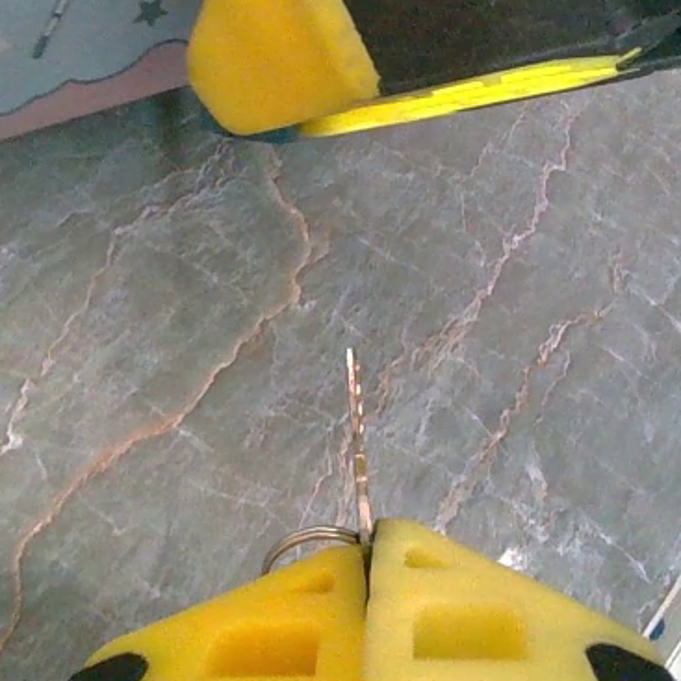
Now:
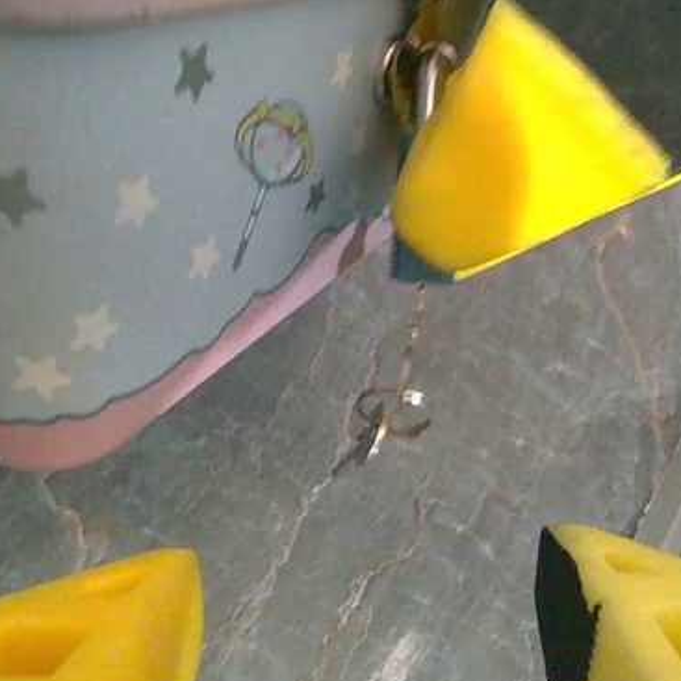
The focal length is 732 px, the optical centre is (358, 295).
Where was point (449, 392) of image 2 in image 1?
[641, 179]
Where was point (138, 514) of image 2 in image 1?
[355, 226]
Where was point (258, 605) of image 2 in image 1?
[465, 326]
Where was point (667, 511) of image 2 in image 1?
out of view
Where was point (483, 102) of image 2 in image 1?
moved
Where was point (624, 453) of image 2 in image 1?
out of view
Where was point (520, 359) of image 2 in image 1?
out of view
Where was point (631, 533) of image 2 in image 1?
out of view
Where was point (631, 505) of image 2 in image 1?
out of view
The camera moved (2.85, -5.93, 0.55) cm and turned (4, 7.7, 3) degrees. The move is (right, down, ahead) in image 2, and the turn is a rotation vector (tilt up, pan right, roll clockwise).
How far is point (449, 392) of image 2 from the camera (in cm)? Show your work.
Match in image 1: (641, 179)
Lens distortion: small
Corrected for the turn = (641, 179) rotated by (-4, -7.7, -3) degrees = (526, 223)
Parallax in y = 223 - 392 = -169 px
Pixels from centre = 223 - 295 = -72 px
Depth = (focal length × move down - pixels from centre × move ahead) / parallax = (732 × (-5.93) - (-72) × 0.55) / (-169) = (-4340.76 - (-39.6)) / (-169) = -4301.16 / (-169) = 25.5 cm
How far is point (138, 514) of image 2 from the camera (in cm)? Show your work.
Match in image 1: (355, 226)
Lens distortion: small
Corrected for the turn = (355, 226) rotated by (-4, -7.7, -3) degrees = (254, 280)
Parallax in y = 280 - 514 = -234 px
Pixels from centre = 280 - 295 = -15 px
Depth = (focal length × move down - pixels from centre × move ahead) / parallax = (732 × (-5.93) - (-15) × 0.55) / (-234) = (-4340.76 - (-8.25)) / (-234) = -4332.51 / (-234) = 18.5 cm
